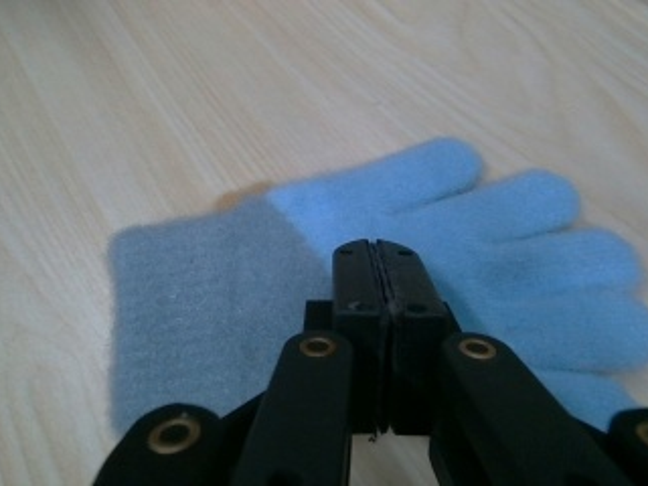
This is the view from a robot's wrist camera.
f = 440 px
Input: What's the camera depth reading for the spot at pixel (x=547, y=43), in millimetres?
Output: 149 mm
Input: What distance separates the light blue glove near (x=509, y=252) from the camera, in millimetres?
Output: 99 mm
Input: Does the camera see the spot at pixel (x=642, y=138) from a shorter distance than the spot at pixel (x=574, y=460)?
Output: no
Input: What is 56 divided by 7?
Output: 56 divided by 7 is 8.
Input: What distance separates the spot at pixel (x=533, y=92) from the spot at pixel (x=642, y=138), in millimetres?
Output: 35 mm
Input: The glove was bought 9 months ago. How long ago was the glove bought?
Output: 9 months ago
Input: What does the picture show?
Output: A black robot gripper is held over a light blue knit glove with a grey cuff, lying on a pale wood-grain surface.
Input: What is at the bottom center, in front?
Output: A black gripper
